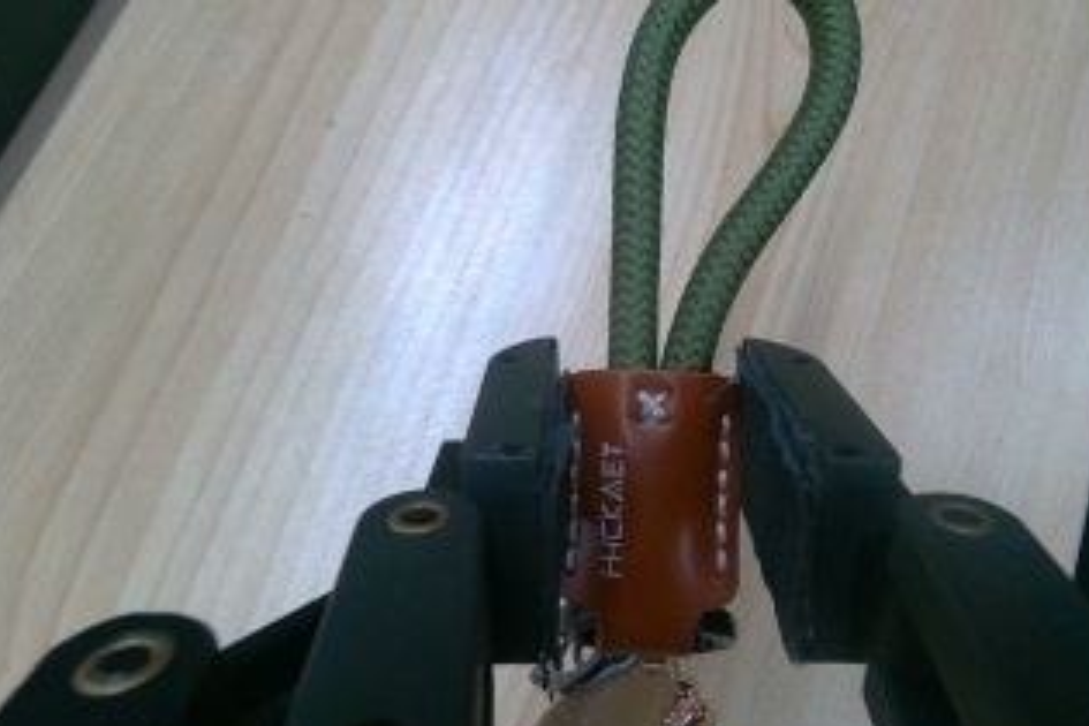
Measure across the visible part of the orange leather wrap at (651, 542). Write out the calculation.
True span ≈ 3.5 cm
Opposite edges: (651, 371), (651, 655)
Apparent span = 655 − 371 = 284 px
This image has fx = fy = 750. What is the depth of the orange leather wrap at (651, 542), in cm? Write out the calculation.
Distance = focal length × true span ÷ apparent span = 750 × 3.5 ÷ 284 = 9.2 cm
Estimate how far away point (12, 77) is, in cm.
18.5
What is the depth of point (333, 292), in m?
0.185
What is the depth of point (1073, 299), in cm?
19.1
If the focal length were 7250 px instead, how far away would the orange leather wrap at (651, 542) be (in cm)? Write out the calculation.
Distance = focal length × true span ÷ apparent span = 7250 × 3.5 ÷ 284 = 89.3 cm
